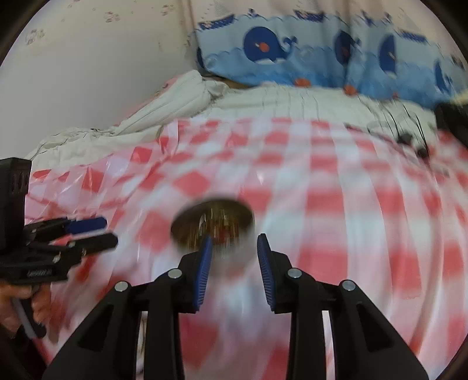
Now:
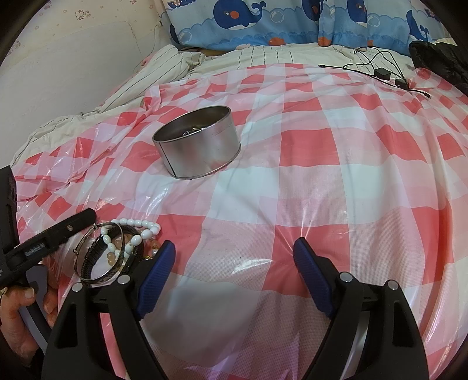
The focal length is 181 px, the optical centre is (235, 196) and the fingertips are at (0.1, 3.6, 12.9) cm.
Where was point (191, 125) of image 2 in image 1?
[211, 205]
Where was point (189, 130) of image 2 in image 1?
[207, 212]
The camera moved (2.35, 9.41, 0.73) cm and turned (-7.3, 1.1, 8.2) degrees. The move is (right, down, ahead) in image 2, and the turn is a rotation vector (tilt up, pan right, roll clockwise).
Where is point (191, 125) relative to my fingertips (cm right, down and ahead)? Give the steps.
Same point in image 1: (211, 205)
Lens distortion: too large to triangulate
Depth by eye ~ 24.1 cm
Right of the camera ~ -6.3 cm
Down from the camera ~ -10.2 cm
Offset = (right, down, depth) - fingertips = (-6.3, -10.2, 24.1) - (0.1, 3.6, 12.9) = (-6.4, -13.8, 11.2) cm
If I closed now, would that point be between the fingertips? no
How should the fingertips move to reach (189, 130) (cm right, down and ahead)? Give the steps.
Same point in image 1: (207, 212)
Lens distortion: too large to triangulate
Depth by eye ~ 24.3 cm
Right of the camera ~ -6.7 cm
Down from the camera ~ -9.6 cm
Offset = (right, down, depth) - fingertips = (-6.7, -9.6, 24.3) - (0.1, 3.6, 12.9) = (-6.8, -13.2, 11.4) cm
If I closed now, would that point be between the fingertips? no
